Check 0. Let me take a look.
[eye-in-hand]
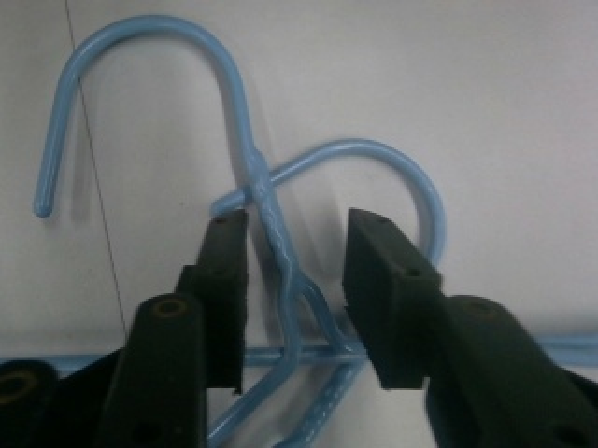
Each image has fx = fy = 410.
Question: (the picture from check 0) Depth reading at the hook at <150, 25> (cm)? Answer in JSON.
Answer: {"result_cm": 10.7}

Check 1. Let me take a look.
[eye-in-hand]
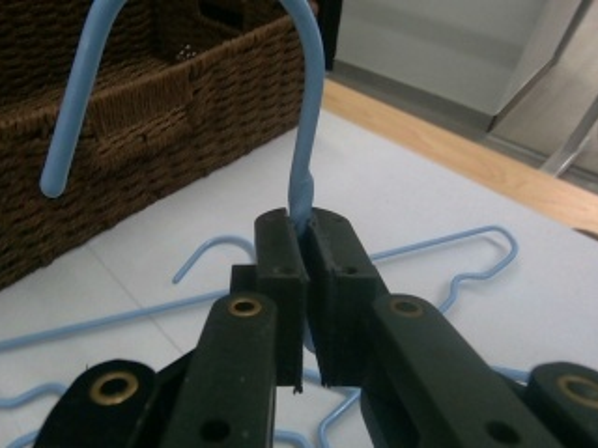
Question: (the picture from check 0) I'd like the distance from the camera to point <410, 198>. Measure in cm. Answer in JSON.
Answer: {"result_cm": 11.8}

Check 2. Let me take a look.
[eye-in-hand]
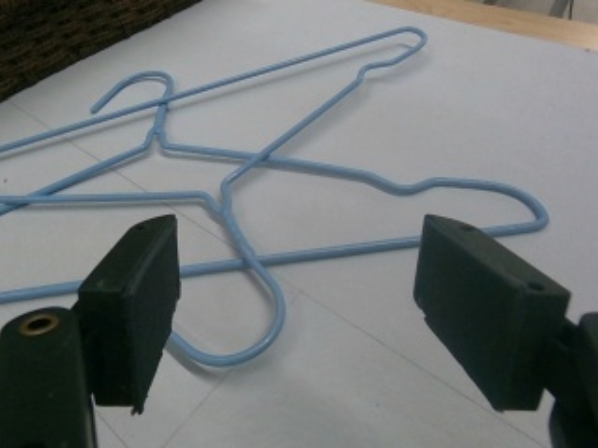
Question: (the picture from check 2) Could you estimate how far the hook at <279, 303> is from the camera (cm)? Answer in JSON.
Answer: {"result_cm": 17.6}

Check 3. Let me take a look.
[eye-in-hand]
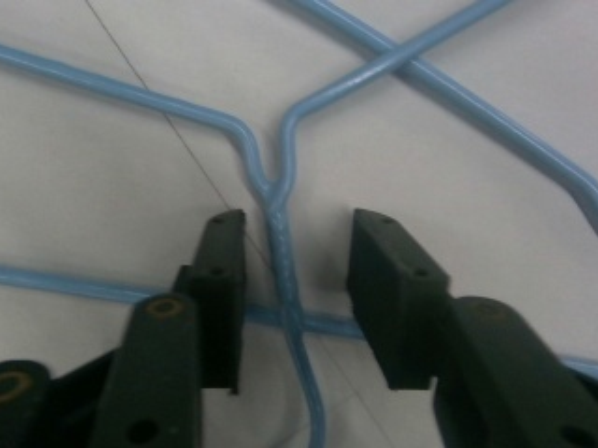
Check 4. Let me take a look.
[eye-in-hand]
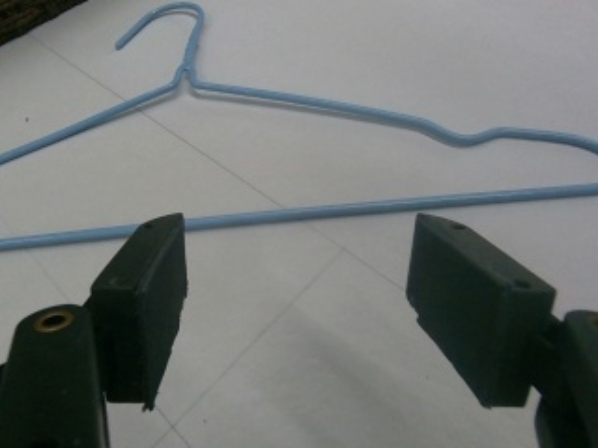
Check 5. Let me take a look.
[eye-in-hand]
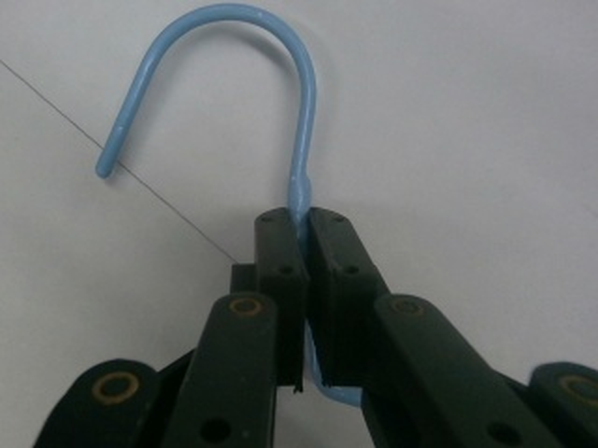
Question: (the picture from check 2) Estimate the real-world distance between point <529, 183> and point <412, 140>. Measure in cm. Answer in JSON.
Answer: {"result_cm": 6.8}

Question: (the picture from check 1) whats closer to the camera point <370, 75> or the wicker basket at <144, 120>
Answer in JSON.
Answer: {"result": "wicker basket at <144, 120>"}

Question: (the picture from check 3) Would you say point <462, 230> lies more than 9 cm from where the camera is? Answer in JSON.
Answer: {"result": true}

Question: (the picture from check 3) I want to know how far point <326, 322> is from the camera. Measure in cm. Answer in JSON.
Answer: {"result_cm": 11.1}

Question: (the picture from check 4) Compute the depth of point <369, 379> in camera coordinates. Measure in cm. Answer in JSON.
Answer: {"result_cm": 14.1}

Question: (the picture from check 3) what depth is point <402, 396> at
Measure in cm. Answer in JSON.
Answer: {"result_cm": 11.6}

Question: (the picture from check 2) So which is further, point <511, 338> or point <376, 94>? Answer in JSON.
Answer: {"result": "point <376, 94>"}

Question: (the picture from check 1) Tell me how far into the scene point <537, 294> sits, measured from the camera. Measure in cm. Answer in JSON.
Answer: {"result_cm": 30.5}

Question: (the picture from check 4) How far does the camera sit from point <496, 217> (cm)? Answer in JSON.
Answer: {"result_cm": 17.9}

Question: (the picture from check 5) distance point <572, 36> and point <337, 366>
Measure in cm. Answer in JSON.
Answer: {"result_cm": 10.9}

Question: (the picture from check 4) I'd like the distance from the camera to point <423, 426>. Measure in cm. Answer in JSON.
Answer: {"result_cm": 13.2}

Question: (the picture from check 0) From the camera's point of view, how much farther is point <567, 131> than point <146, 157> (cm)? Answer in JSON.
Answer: {"result_cm": 2.2}

